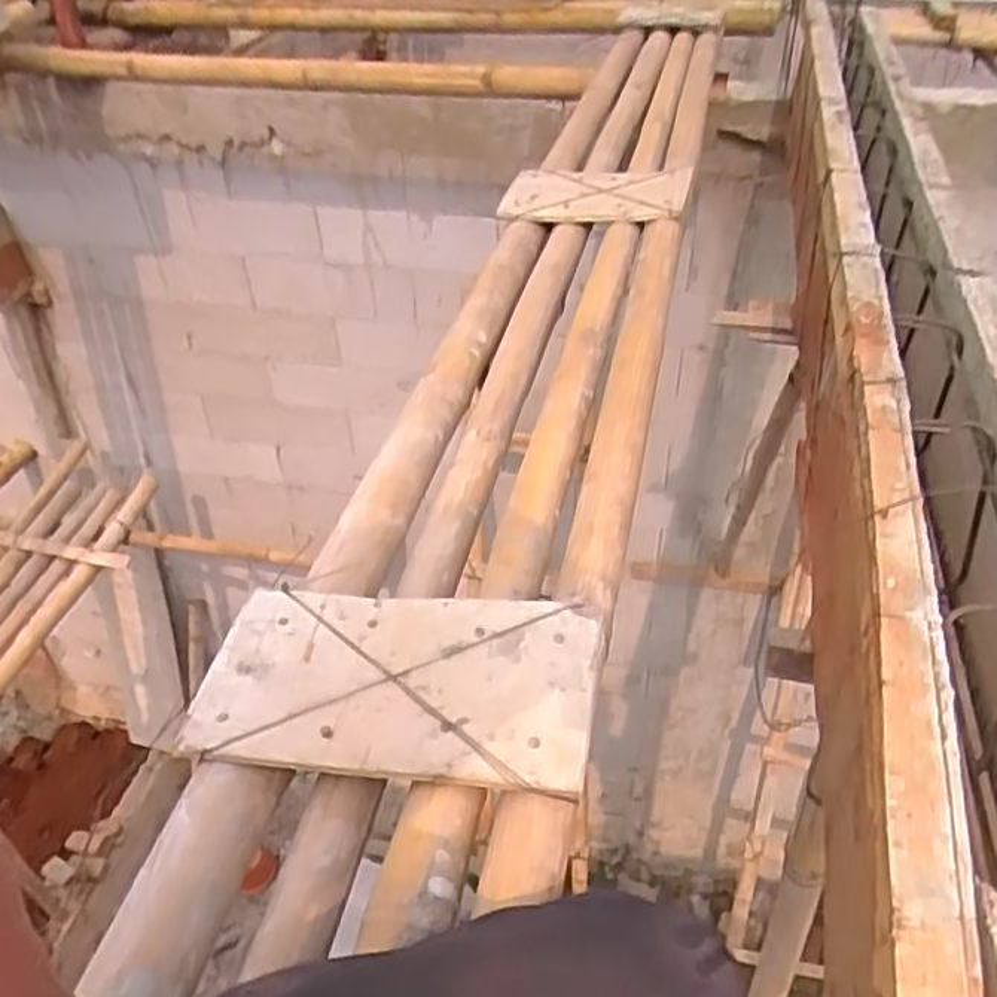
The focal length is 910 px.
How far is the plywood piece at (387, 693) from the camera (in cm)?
70.8
